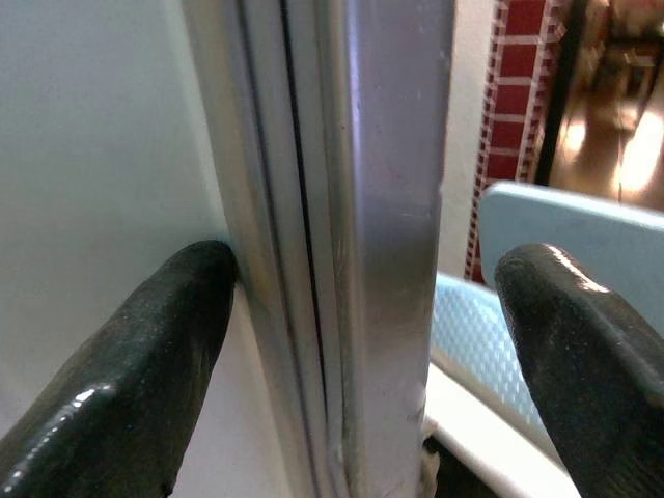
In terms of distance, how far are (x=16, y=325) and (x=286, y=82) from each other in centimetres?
8.1

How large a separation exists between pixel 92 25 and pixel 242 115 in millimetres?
31

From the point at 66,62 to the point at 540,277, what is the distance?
9.7 centimetres

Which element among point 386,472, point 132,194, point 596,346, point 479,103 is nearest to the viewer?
point 596,346

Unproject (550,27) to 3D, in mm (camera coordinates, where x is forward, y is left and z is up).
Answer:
(523, -281, 276)

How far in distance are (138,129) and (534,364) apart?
0.092 meters

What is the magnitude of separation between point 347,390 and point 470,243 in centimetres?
68.3

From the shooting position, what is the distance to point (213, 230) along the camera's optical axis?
9.3 cm

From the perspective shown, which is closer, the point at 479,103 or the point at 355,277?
the point at 355,277

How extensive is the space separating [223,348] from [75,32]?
0.075m

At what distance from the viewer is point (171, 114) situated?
0.271ft

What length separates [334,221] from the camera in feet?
0.266

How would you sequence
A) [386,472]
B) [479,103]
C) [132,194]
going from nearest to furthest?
[132,194]
[386,472]
[479,103]

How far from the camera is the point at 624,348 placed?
6.1 cm

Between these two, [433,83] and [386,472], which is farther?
[386,472]

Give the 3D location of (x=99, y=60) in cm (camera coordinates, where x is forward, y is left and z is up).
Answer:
(7.7, 4.2, 3.4)

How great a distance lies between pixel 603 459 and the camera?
65 millimetres

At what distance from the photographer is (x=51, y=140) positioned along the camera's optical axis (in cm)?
7.8

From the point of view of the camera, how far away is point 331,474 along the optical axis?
0.425 ft

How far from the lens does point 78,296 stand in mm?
92

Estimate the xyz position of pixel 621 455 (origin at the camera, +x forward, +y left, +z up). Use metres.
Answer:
(0.061, -0.043, -0.031)

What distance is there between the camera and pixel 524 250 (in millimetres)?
94

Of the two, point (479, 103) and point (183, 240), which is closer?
point (183, 240)
